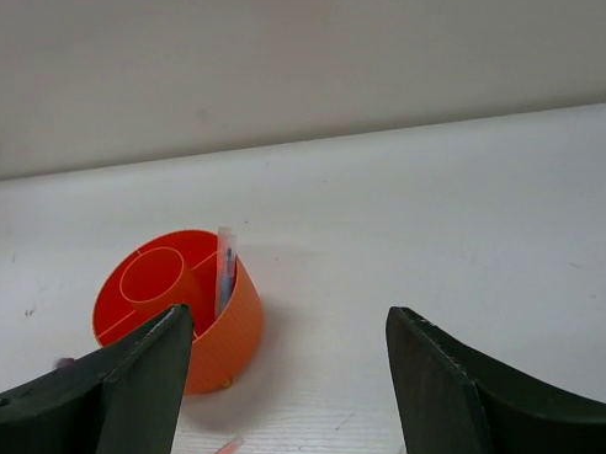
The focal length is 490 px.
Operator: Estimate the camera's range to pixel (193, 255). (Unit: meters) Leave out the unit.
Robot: 0.494
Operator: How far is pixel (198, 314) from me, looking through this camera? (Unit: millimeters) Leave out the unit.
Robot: 439
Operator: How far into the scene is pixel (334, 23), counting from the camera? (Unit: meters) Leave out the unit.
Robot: 0.574
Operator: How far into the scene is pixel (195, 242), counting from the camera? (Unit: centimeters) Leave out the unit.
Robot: 49.0
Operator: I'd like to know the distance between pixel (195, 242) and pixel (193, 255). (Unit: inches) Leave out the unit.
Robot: 0.5
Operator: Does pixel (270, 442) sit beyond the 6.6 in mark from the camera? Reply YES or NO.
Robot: YES
